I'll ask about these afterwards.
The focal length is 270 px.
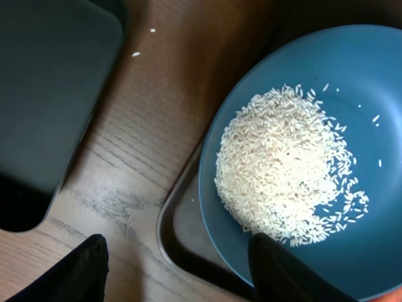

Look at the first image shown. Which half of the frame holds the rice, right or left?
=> Right.
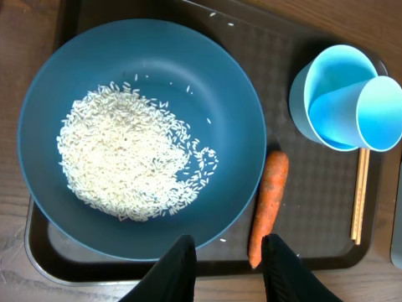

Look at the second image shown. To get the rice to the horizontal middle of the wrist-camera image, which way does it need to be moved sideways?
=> Right.
